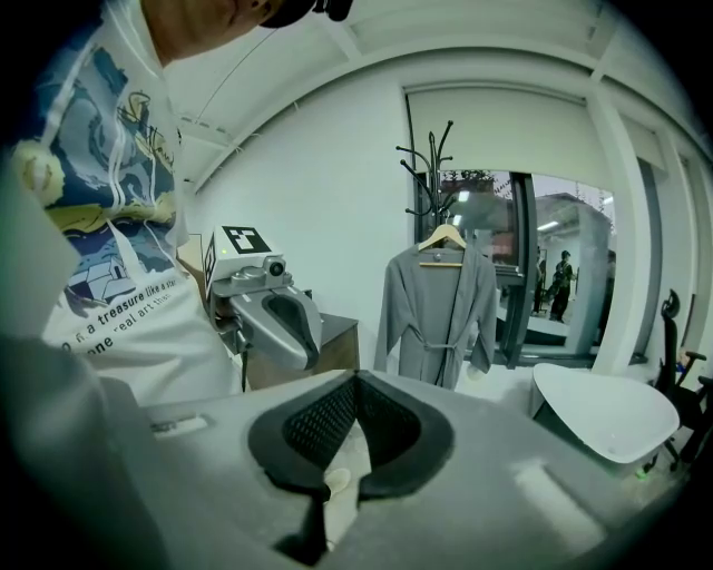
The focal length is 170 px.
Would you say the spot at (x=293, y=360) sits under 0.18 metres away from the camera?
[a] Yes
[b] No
a
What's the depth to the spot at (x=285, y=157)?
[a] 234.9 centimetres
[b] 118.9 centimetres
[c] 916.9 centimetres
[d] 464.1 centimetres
b
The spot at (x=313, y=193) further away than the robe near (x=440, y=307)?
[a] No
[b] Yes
b
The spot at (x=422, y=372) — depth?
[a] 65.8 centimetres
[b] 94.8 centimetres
a
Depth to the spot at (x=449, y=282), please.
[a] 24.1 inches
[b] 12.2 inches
a
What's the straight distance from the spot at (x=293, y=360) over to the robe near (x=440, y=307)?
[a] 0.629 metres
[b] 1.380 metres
a
